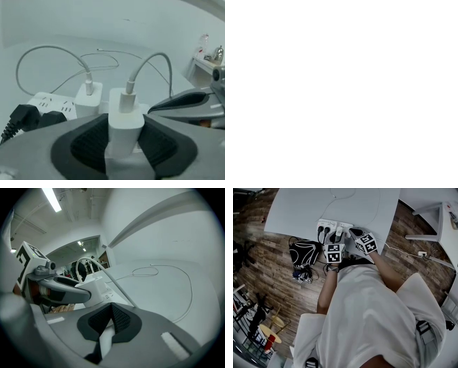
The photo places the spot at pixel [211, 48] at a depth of 0.773m.
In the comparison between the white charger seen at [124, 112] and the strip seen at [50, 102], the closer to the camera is the white charger.
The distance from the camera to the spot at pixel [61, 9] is 0.832m.
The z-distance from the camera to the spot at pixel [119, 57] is 0.495m.
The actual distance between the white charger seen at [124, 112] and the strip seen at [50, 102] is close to 0.135m.
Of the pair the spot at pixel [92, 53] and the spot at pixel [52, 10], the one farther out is the spot at pixel [52, 10].
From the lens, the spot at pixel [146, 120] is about 0.090m away.
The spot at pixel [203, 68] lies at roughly 0.745m from the camera.
